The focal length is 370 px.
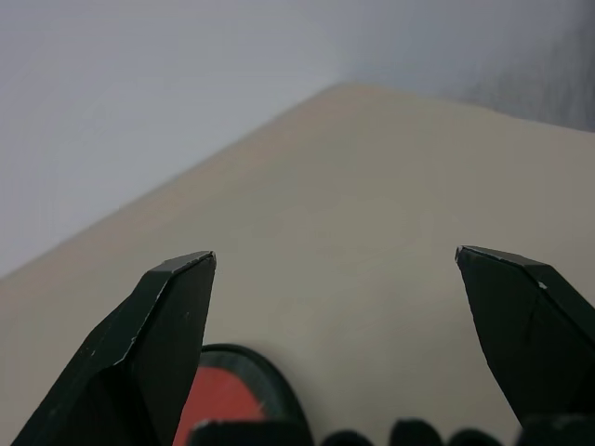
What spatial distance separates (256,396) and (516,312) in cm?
15.0

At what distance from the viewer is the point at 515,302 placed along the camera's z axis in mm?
76

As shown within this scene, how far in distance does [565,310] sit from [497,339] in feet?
0.07

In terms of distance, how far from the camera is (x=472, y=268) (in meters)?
0.09

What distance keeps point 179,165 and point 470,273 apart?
0.59 m

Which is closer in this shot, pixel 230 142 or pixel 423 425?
pixel 423 425

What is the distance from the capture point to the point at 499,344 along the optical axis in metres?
0.08

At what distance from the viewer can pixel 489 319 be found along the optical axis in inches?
3.38

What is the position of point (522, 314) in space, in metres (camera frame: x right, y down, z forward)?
(0.046, 0.019, 0.073)

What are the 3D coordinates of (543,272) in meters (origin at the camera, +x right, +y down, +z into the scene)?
(0.051, 0.010, 0.074)

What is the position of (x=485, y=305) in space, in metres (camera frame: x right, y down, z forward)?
(0.046, 0.020, 0.087)

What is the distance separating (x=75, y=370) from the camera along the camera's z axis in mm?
57

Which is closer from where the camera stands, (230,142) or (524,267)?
(524,267)

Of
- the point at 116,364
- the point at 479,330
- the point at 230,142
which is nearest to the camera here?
the point at 116,364

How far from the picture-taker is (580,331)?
0.200 feet

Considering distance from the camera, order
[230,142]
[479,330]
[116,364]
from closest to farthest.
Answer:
[116,364] < [479,330] < [230,142]

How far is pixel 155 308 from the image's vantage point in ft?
0.22

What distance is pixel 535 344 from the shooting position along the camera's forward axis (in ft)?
0.23

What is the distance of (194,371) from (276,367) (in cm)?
13.4

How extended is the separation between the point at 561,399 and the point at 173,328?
2.88 inches

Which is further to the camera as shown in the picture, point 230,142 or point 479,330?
point 230,142

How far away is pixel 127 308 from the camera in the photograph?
0.07m

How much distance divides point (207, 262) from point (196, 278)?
10 millimetres
